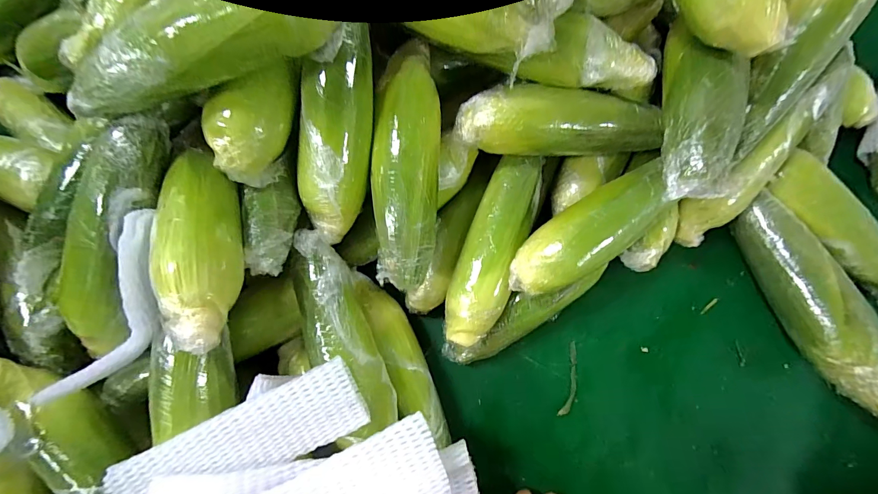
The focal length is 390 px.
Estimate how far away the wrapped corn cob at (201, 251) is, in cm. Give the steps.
Endpoints: (196, 148), (196, 354)
Actual size ≈ 15.7 cm
Size in the image = 354 - 148 = 206 px
Distance from the camera = focal length * actual size / size in the image = 390 * 15.7 / 206 = 29.7 cm
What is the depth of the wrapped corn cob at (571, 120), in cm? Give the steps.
Endpoints: (455, 121), (661, 121)
Actual size ≈ 19.6 cm
Size in the image = 661 - 455 = 206 px
Distance from the camera = focal length * actual size / size in the image = 390 * 19.6 / 206 = 37.1 cm
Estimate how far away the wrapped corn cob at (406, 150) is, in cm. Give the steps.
Endpoints: (410, 40), (399, 291)
Actual size ≈ 22.9 cm
Size in the image = sqrt((410 - 399)^2 + (291 - 40)^2) = 251 px
Distance from the camera = focal length * actual size / size in the image = 390 * 22.9 / 251 = 35.6 cm
